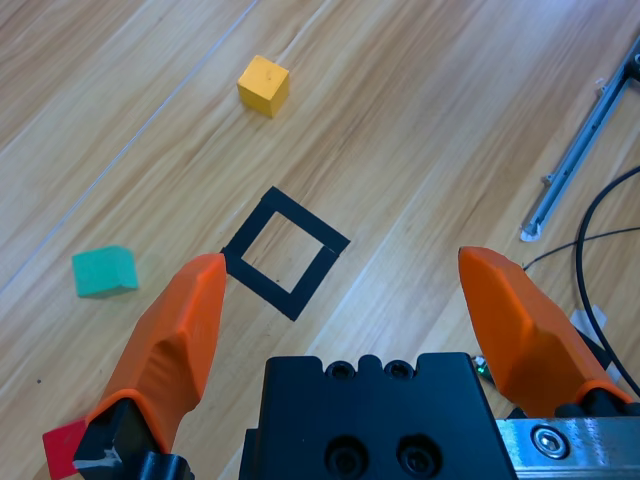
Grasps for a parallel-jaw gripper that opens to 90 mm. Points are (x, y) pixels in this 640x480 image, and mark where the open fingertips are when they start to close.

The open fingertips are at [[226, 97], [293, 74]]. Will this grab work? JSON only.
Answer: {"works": true}

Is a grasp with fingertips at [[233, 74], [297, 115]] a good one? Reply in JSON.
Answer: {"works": true}

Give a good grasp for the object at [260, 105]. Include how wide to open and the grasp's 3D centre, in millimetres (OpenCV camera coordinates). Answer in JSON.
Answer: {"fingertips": [[232, 74], [300, 111]], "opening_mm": 87, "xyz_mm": [-58, -165, 431]}

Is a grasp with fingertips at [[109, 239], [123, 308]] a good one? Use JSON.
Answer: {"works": true}

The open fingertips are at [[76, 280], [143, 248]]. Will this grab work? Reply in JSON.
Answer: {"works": true}

